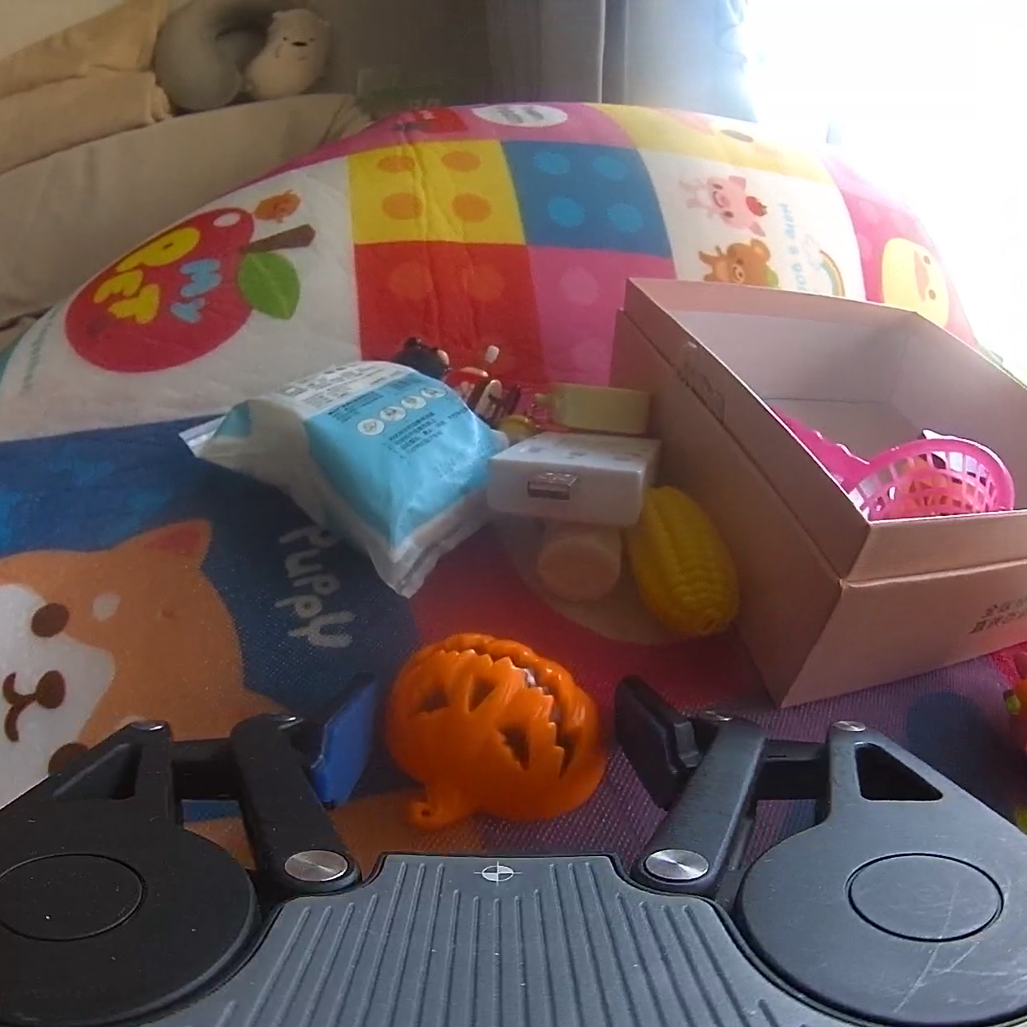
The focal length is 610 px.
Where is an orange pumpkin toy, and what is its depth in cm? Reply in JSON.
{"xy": [495, 732], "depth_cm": 12.2}
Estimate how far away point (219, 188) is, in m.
0.764
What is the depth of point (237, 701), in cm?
16.8
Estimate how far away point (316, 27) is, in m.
0.757
